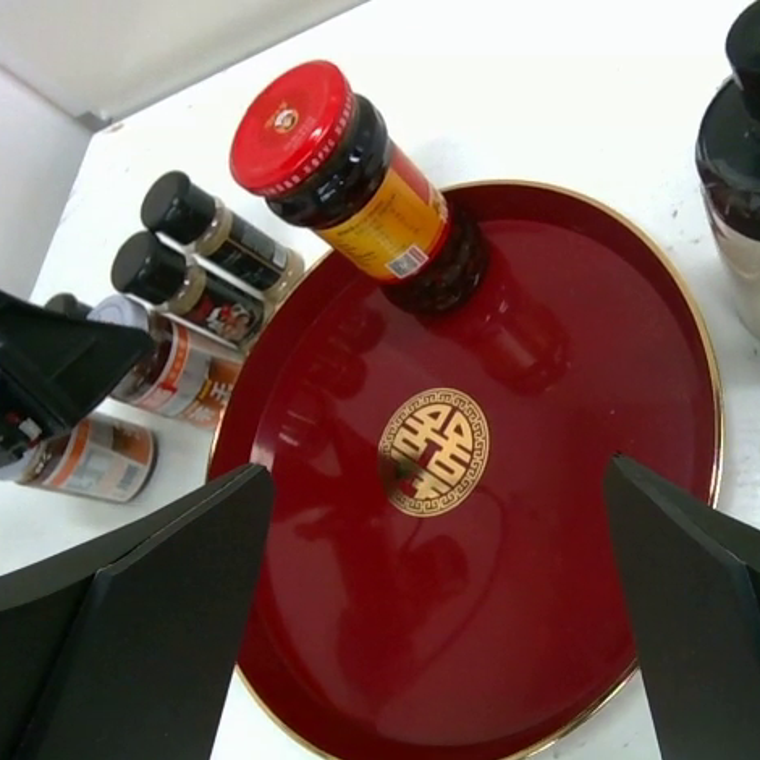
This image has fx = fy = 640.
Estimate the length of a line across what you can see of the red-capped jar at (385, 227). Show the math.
Actual size: about 14.2 cm
Endpoints: (259, 94), (458, 304)
Size in pixels = sqrt((458 - 259)^2 + (304 - 94)^2) = 289 px
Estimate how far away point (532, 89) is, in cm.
39.6
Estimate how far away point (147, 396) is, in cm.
39.0
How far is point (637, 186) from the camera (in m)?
0.33
